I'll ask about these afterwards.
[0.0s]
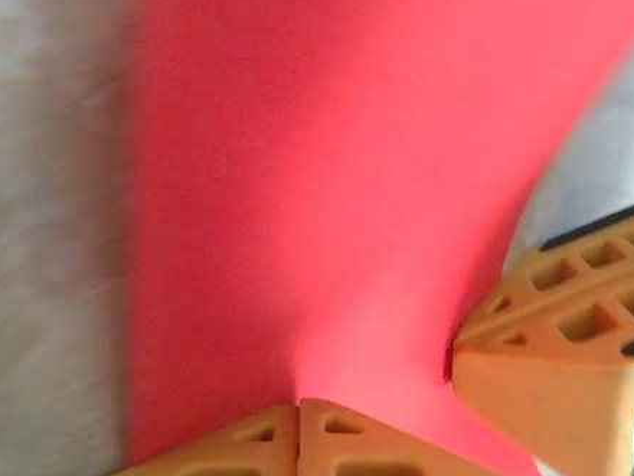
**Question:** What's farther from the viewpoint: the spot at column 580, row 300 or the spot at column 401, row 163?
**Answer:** the spot at column 580, row 300

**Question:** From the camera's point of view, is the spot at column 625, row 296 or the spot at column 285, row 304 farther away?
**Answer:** the spot at column 625, row 296

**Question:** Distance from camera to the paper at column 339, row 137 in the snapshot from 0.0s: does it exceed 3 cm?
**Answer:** yes

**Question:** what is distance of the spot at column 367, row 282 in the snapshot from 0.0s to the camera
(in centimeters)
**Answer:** 9.5 cm

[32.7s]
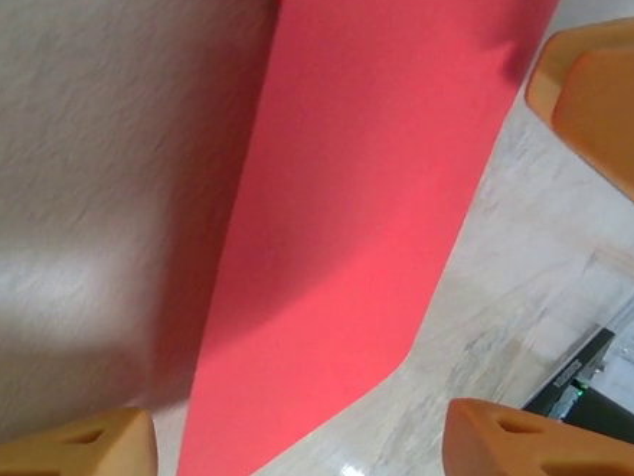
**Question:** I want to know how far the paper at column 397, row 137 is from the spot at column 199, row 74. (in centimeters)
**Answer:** 5.1 cm

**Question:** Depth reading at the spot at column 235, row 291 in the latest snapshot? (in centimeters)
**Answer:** 10.4 cm

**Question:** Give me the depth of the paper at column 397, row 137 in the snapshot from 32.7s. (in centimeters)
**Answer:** 11.6 cm

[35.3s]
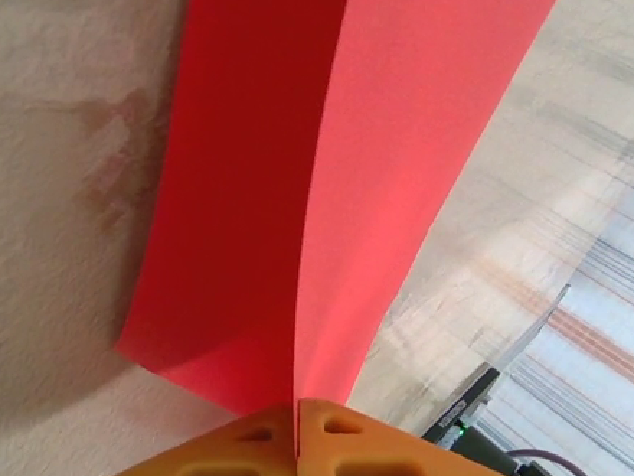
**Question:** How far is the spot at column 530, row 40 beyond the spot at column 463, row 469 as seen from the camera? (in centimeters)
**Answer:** 7.0 cm

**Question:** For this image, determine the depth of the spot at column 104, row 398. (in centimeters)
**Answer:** 9.2 cm

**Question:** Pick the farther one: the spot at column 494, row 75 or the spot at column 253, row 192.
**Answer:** the spot at column 494, row 75

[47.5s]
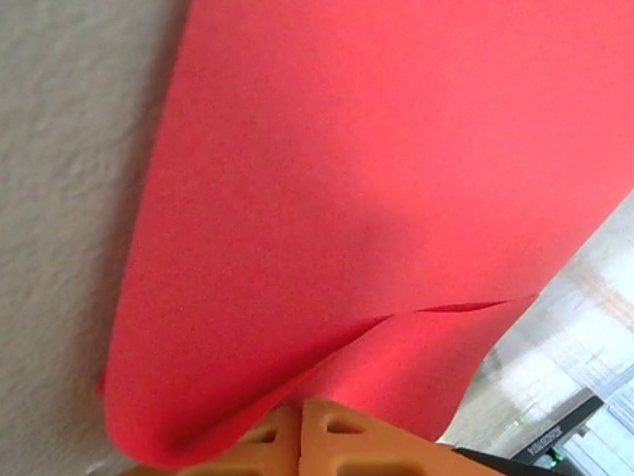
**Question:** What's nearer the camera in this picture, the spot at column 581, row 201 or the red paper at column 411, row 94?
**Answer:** the red paper at column 411, row 94

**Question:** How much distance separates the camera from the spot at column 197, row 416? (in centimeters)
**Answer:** 7.0 cm

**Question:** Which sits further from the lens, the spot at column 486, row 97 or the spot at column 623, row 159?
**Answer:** the spot at column 623, row 159

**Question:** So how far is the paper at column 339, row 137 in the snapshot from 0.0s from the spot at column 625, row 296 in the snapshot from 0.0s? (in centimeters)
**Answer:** 8.0 cm

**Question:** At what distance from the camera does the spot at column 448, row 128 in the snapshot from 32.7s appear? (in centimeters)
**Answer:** 13.0 cm

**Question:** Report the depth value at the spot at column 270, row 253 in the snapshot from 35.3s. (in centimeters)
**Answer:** 7.7 cm

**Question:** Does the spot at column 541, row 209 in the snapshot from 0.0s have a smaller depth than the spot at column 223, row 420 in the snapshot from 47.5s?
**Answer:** no

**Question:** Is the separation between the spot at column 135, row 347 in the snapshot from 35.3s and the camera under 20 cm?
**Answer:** yes

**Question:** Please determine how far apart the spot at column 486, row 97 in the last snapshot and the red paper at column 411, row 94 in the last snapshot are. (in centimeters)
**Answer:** 1.5 cm

